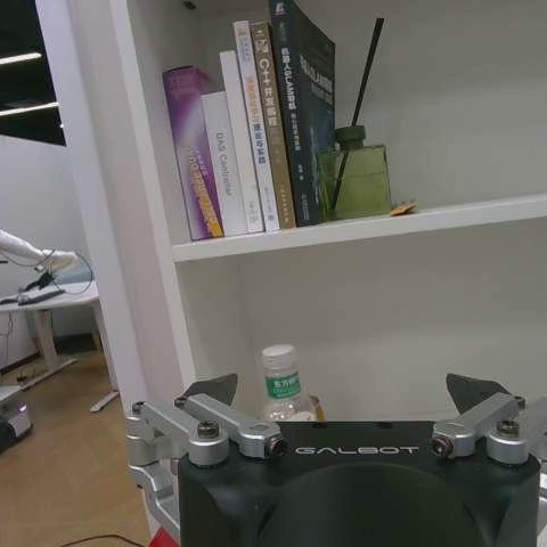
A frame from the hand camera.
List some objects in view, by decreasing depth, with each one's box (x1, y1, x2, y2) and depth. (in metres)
- green glass diffuser bottle: [319, 125, 391, 220], 0.580 m
- clear plastic bottle: [262, 344, 317, 422], 0.543 m
- book: [269, 0, 335, 226], 0.540 m
- book: [220, 51, 264, 232], 0.534 m
- book: [203, 91, 247, 236], 0.532 m
- book: [163, 66, 223, 240], 0.528 m
- small orange object: [390, 199, 417, 217], 0.511 m
- book: [234, 21, 279, 231], 0.504 m
- book: [251, 21, 296, 229], 0.503 m

